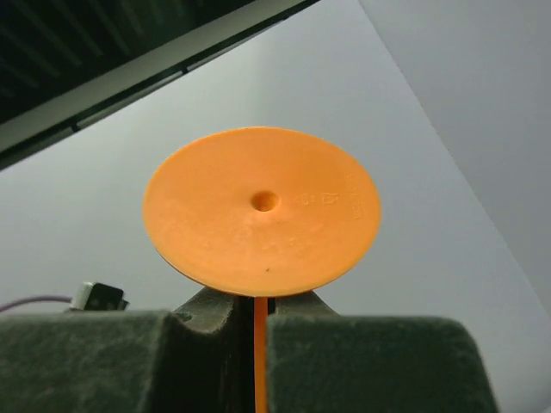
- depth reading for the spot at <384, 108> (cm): 67.8
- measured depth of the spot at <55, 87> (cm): 228.7
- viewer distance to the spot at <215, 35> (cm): 251.7
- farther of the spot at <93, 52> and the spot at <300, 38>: spot at <93, 52>
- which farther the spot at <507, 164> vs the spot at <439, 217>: spot at <439, 217>
